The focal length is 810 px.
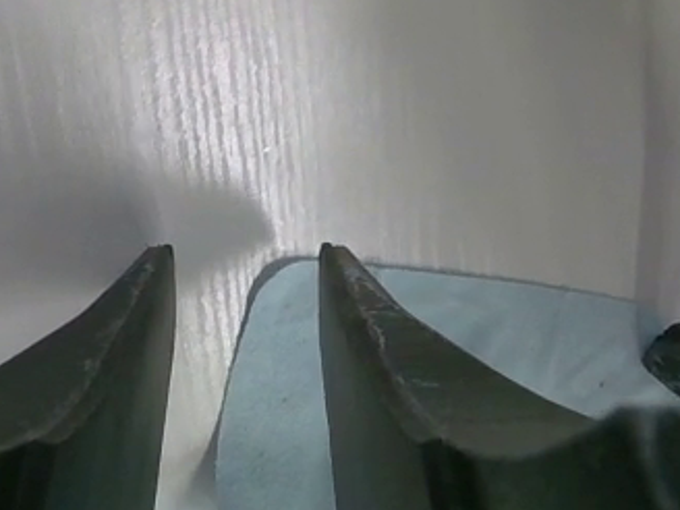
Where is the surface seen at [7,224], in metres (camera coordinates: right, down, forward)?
(-0.056, -0.005, 0.130)

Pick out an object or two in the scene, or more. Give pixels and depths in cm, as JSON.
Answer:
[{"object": "cloth", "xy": [278, 465], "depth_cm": 17.5}]

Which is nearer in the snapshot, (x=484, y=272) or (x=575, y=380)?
(x=484, y=272)

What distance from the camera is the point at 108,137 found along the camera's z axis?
5.31 inches

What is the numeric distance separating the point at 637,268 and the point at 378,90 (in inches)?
3.82

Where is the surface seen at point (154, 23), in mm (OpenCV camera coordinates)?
(-32, -40, 133)

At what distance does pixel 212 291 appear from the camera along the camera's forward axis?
15.5cm

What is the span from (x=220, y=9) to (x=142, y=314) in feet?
0.191

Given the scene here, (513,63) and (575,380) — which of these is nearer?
(513,63)

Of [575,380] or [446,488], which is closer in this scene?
[446,488]

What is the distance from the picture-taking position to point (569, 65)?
18.6 centimetres

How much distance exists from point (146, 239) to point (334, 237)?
40 mm

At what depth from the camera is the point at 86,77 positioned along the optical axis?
13.0 cm

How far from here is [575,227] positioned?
0.662ft

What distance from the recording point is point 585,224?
0.204 meters

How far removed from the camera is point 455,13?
165 millimetres

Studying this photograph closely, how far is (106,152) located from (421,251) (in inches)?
2.91

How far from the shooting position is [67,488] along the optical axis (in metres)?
0.070
